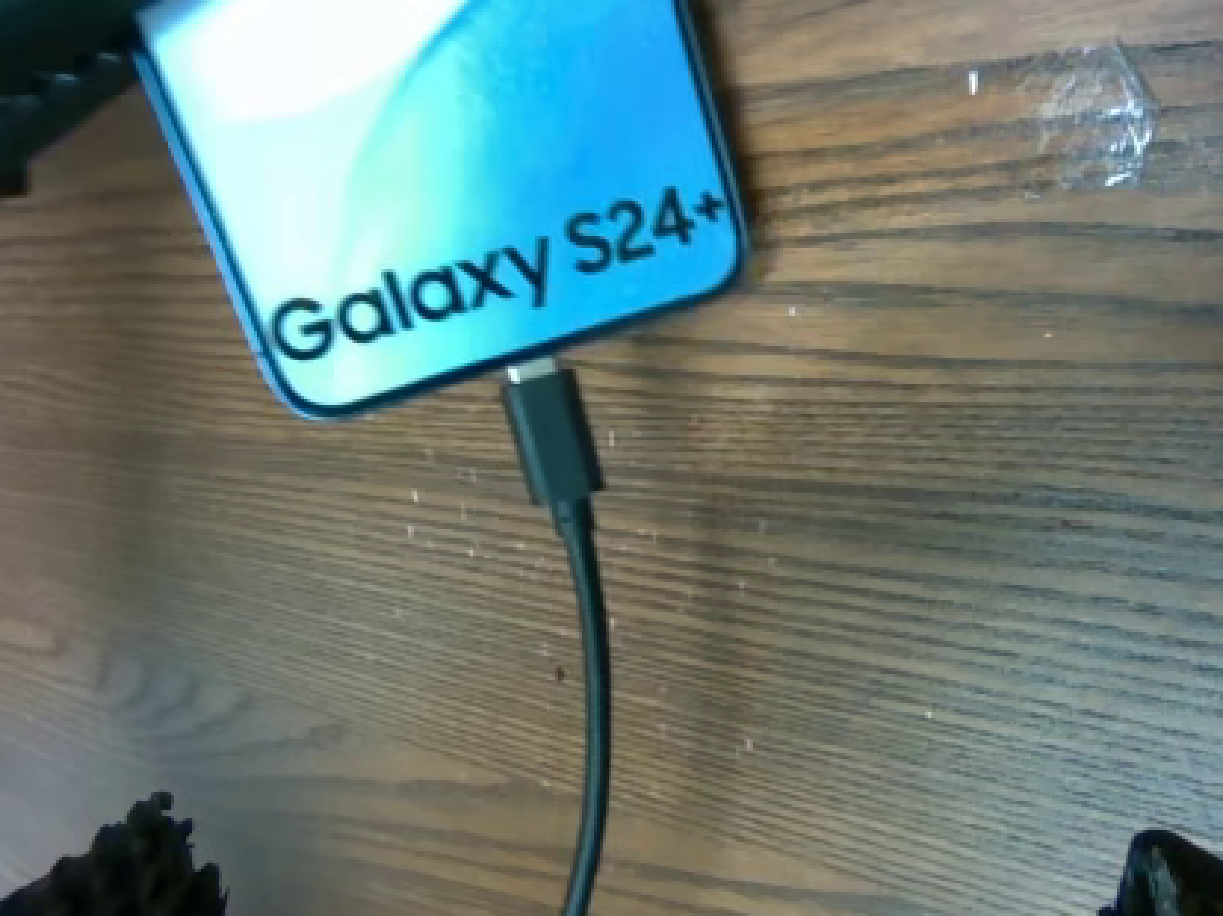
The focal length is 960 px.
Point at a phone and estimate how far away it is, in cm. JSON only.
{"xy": [456, 152], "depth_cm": 14.0}
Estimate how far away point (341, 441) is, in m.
0.237
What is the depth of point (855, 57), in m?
0.140
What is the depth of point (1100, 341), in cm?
13.6
